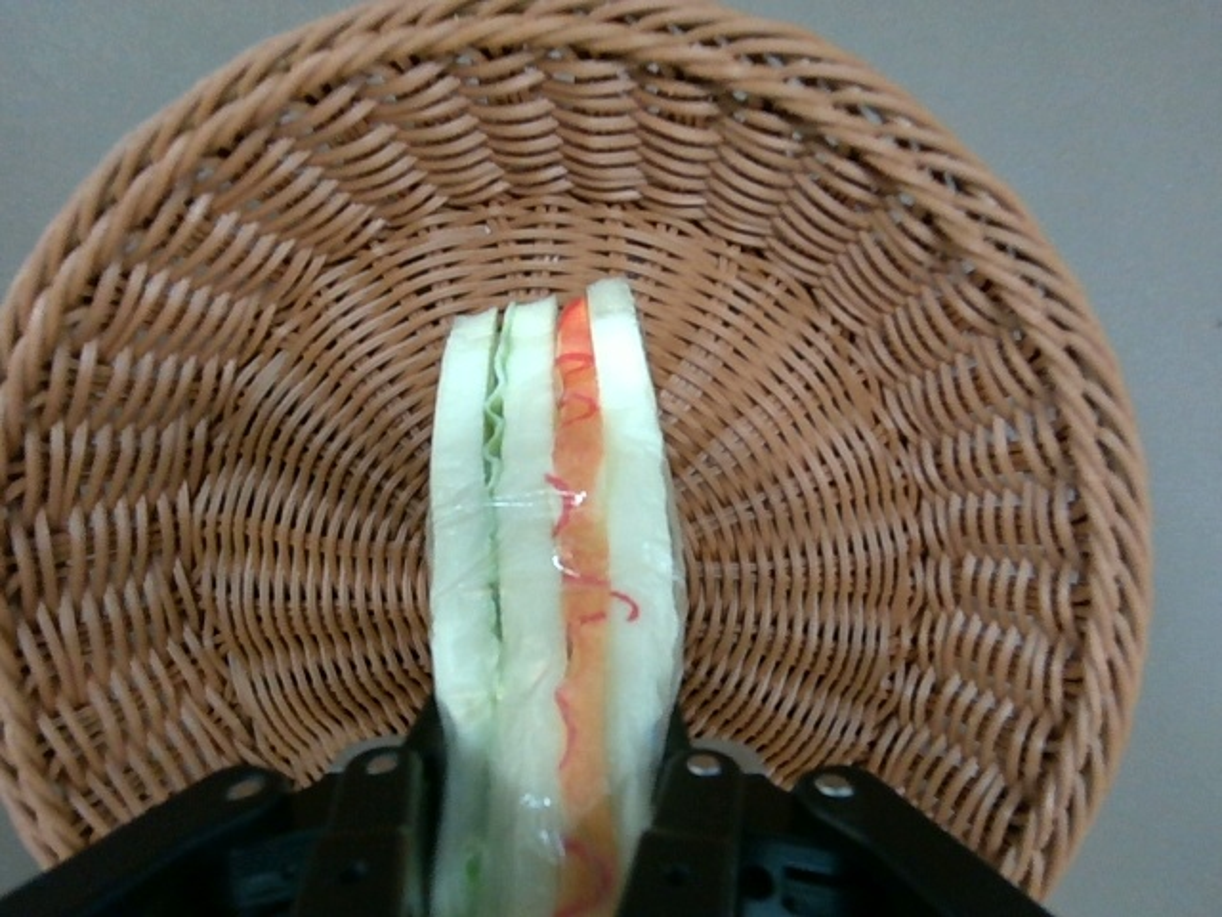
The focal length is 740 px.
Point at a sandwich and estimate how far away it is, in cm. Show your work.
Position in the image: (554, 574)
Edge pixels: (430, 597), (684, 597)
Size in pixels = 684 - 430 = 254 px
Real size: about 4.9 cm
Distance = focal length * real size / size in pixels = 740 * 4.9 / 254 = 14.3 cm
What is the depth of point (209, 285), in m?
0.193
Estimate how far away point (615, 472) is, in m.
0.149
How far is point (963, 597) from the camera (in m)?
0.211
